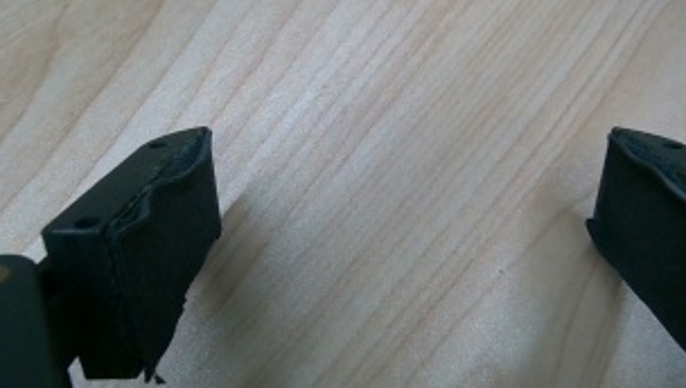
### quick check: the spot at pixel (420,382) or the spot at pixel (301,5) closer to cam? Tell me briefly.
The closer one is the spot at pixel (420,382).

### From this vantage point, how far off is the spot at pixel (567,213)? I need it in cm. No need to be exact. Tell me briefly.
About 10 cm from the camera.

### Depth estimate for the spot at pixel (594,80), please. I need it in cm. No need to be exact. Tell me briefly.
That's 11 cm.

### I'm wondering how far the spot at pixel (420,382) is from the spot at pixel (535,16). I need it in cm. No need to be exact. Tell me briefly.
Looks like 9 cm.

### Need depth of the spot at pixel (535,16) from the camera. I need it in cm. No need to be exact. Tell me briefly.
The camera is 12 cm from the spot at pixel (535,16).

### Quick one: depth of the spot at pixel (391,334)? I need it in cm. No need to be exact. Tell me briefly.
That's 9 cm.

